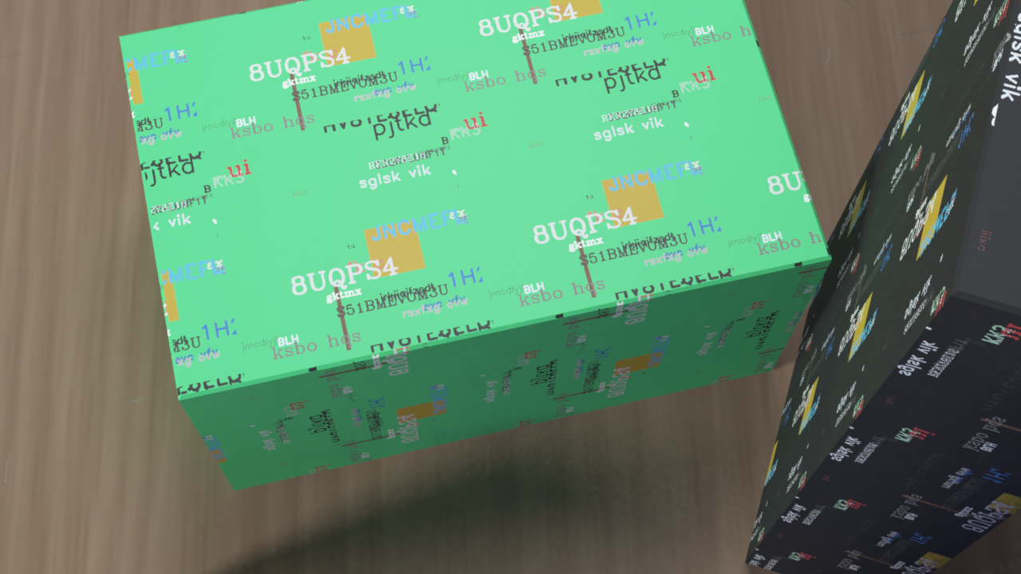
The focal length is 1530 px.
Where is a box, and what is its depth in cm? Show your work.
Location: (461, 217)
Edge pixels: (157, 267), (793, 145)
Size in pixels = sqrt((793 - 157)^2 + (267 - 145)^2) = 648 px
True size: about 15.2 cm
Depth = focal length * true size / size in pixels = 1530 * 15.2 / 648 = 35.9 cm
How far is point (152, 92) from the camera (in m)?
0.366
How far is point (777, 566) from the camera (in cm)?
40.1
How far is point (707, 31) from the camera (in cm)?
37.5
